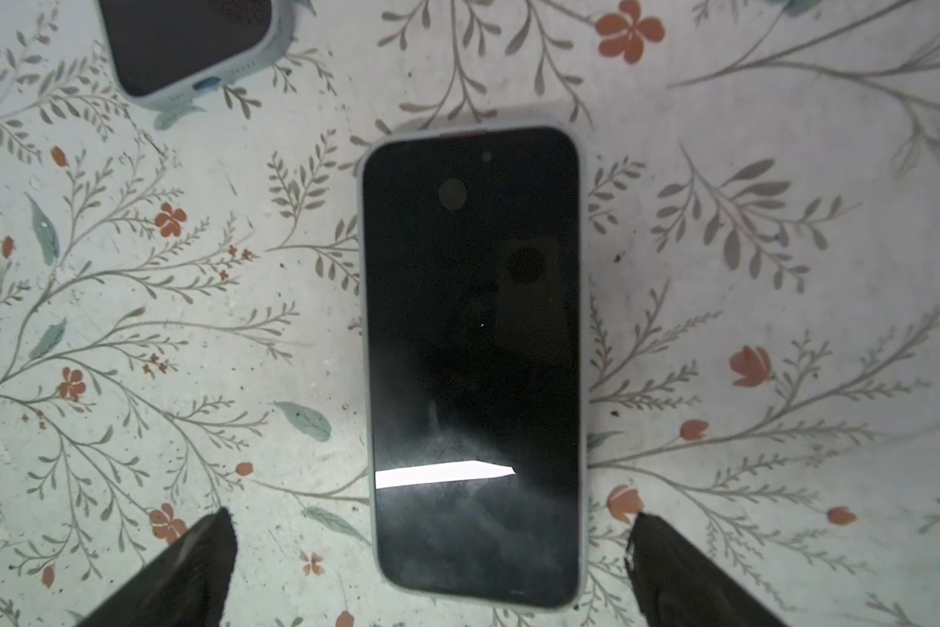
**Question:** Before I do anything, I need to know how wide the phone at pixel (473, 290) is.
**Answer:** About 7.1 centimetres across.

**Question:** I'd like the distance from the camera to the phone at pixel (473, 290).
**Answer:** It's 13.4 centimetres away.

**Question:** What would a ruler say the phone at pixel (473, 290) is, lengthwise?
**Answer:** Maybe 14.7 centimetres.

